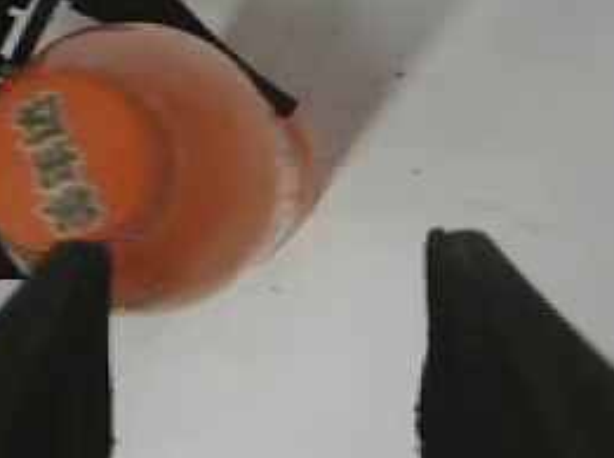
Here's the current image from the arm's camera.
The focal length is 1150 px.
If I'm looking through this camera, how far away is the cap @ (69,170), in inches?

roughly 6.8 inches

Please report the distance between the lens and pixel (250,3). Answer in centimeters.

roughly 41.5 centimeters

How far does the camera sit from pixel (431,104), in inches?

roughly 16.1 inches

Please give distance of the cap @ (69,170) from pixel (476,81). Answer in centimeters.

roughly 25.8 centimeters

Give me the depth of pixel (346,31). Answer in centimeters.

roughly 41.2 centimeters

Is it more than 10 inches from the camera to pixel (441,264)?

no

